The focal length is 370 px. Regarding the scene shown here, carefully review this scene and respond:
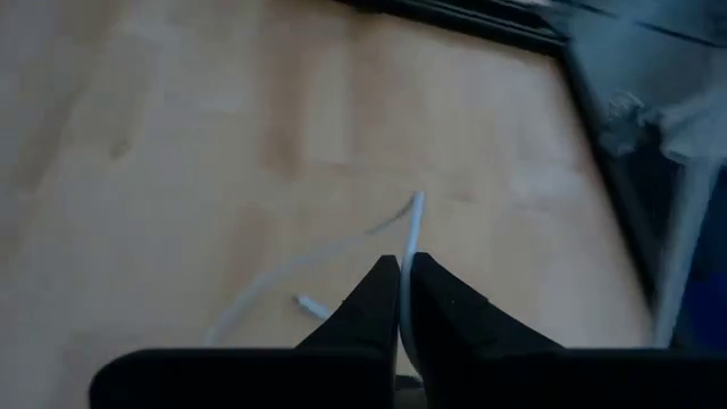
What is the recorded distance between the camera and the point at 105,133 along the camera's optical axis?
0.284m

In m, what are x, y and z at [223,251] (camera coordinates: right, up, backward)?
(-0.105, -0.033, -0.268)

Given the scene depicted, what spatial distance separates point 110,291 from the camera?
236 mm

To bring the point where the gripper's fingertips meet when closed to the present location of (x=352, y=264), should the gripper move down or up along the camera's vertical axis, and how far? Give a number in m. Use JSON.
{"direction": "down", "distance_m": 0.027}

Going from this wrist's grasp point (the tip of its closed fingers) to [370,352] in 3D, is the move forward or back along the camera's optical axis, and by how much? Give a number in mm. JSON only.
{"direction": "back", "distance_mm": 74}

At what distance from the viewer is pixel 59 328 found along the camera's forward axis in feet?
0.720

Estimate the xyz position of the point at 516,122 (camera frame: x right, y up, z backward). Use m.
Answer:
(0.177, 0.100, -0.431)

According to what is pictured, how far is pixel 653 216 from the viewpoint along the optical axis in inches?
15.81

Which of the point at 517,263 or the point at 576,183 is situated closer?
the point at 517,263

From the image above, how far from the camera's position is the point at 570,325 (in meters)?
0.324

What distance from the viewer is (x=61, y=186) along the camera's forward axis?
257mm

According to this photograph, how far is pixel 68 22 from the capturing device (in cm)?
32.1

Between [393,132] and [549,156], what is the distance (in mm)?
191

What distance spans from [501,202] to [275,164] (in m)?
0.222

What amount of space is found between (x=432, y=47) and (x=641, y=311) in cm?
36.6

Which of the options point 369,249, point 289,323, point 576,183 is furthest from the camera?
point 576,183

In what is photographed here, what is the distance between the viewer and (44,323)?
0.718 ft

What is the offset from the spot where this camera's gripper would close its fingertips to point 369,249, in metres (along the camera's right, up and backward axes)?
(-0.008, -0.017, -0.193)

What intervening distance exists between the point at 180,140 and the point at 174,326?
15.0 cm

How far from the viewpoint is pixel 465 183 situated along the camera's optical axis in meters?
0.364

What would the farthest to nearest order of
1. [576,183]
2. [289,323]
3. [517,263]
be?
[576,183]
[517,263]
[289,323]

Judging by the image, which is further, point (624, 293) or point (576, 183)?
point (576, 183)

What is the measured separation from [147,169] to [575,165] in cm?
43.9

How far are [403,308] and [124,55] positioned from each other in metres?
0.358

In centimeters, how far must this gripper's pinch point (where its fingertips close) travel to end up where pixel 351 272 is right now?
18.4

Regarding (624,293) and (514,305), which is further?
(624,293)

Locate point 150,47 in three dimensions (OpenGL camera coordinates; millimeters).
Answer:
(-199, 147, -333)
